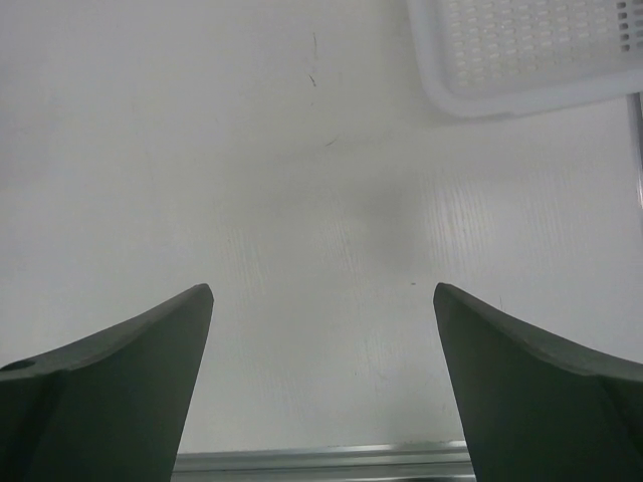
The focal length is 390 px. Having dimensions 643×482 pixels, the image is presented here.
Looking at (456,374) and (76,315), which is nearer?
(456,374)

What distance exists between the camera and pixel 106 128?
0.489 metres

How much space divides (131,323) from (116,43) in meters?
0.513

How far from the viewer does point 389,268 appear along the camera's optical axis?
44.6cm

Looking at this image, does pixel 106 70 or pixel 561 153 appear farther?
pixel 106 70

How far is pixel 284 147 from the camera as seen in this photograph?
1.478 feet

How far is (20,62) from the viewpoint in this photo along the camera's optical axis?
508 millimetres

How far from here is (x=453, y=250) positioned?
0.432 metres

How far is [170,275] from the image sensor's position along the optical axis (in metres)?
0.488

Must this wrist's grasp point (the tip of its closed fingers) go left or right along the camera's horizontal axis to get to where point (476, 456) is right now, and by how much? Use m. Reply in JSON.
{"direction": "right", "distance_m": 0.044}

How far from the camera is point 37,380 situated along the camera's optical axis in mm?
59

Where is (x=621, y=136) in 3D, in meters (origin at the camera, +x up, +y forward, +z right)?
(0.101, 0.395, 0.303)

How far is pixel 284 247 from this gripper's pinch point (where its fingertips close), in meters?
0.314

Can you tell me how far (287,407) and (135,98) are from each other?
1.412ft

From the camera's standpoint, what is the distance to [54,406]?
0.205 ft

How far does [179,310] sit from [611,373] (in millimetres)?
105

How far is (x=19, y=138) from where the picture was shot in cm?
51.2

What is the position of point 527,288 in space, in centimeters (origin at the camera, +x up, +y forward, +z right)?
(-5.8, 42.0, 22.1)

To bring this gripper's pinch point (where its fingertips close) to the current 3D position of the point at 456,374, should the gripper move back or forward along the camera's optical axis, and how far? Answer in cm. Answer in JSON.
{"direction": "back", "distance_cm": 2.6}

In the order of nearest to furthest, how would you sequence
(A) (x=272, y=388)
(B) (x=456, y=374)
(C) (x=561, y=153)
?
1. (B) (x=456, y=374)
2. (C) (x=561, y=153)
3. (A) (x=272, y=388)

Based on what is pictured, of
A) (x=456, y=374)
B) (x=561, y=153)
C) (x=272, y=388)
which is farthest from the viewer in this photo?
(x=272, y=388)

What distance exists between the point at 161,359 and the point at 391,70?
1.339 ft

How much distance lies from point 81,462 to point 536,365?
91 mm

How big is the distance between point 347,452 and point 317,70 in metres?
0.455

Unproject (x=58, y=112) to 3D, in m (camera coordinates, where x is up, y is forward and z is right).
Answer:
(0.158, 0.500, -0.348)

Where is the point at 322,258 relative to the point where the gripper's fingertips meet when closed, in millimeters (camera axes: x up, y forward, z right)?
(-9, 304, -2)
